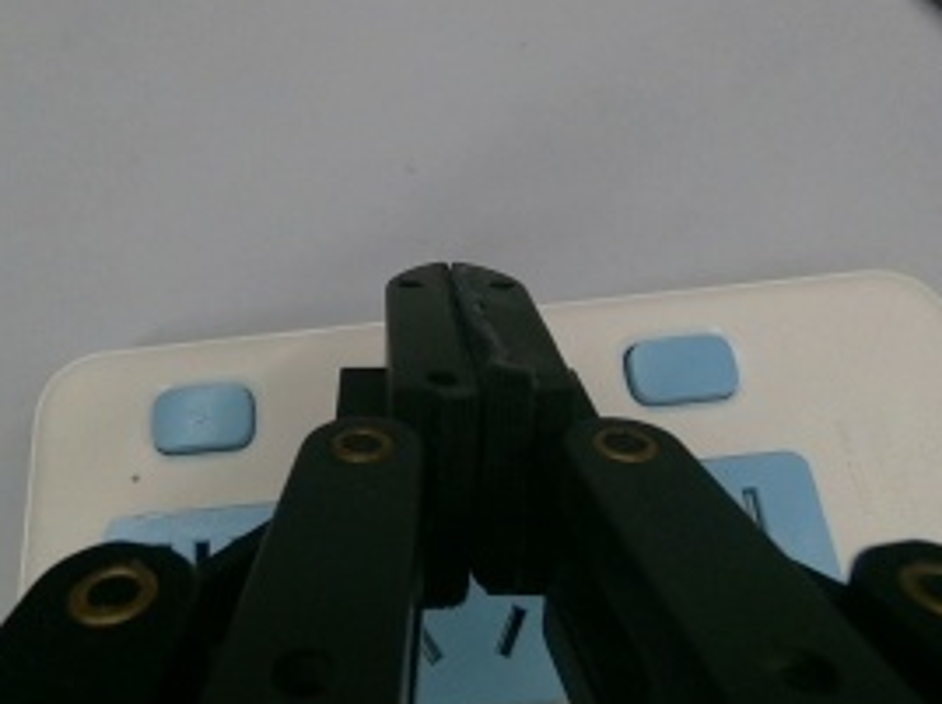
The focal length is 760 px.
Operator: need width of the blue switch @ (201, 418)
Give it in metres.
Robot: About 0.012 metres.
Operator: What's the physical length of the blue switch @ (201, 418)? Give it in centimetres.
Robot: About 1.8 centimetres, I think.
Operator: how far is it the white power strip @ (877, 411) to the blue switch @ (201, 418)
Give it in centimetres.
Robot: Somewhere around 11.6 centimetres.
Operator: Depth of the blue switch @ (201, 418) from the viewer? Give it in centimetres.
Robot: 13.4 centimetres.
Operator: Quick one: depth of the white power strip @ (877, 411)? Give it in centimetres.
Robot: Approximately 12.8 centimetres.
